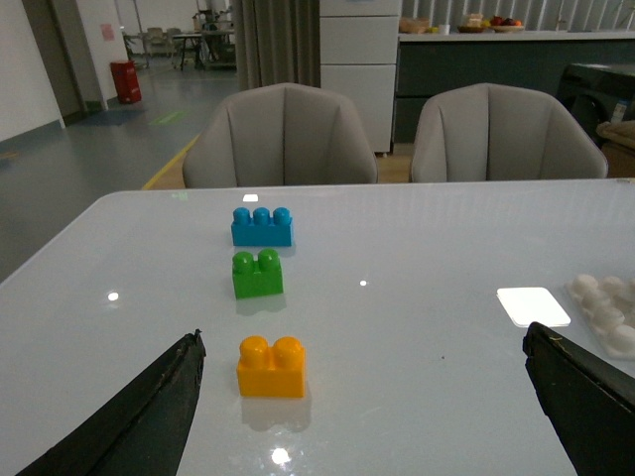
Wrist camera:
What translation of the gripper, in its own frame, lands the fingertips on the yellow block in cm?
left: 5.0, then down: 21.5, then forward: 18.4
